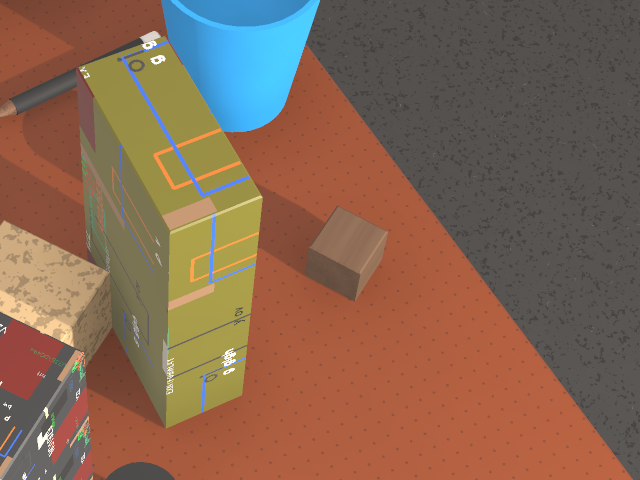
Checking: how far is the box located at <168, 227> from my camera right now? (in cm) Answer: 67.6
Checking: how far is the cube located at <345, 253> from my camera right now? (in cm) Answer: 85.7
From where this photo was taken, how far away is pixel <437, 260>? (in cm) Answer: 89.5
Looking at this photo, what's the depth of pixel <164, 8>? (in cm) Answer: 85.9
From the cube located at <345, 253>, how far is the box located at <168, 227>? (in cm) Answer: 19.5
